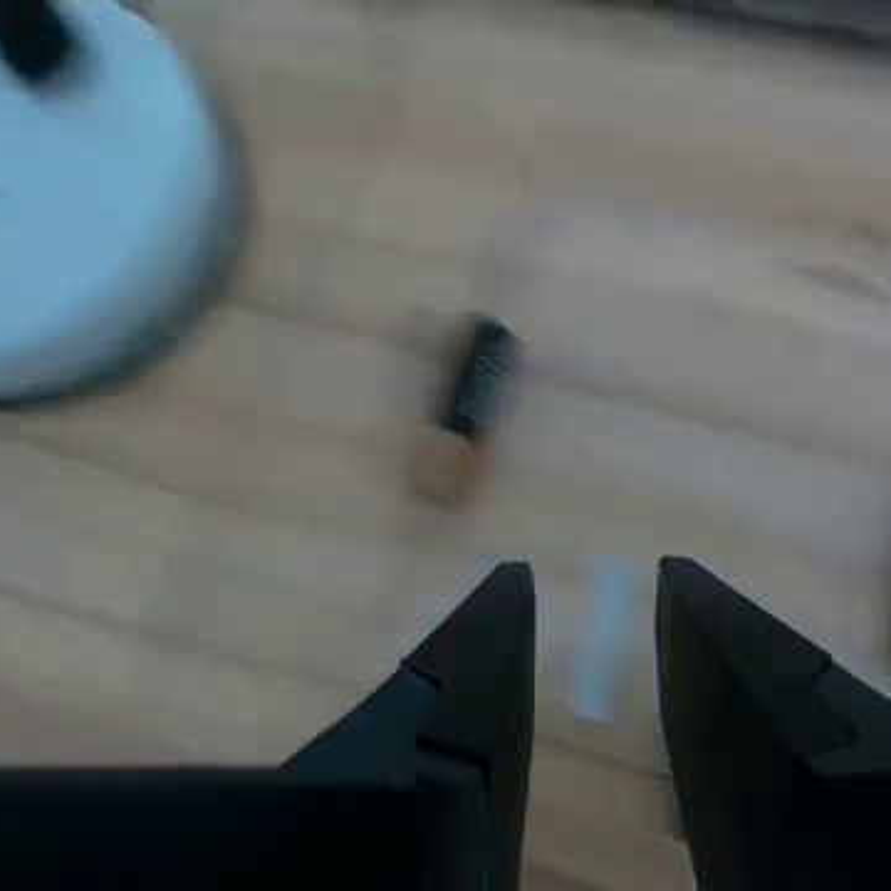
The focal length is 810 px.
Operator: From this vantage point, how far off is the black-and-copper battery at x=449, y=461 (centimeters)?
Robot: I'd say 20.9 cm.
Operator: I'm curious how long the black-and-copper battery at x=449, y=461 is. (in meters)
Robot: About 0.050 m, I think.
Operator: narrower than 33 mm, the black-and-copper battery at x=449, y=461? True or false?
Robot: true
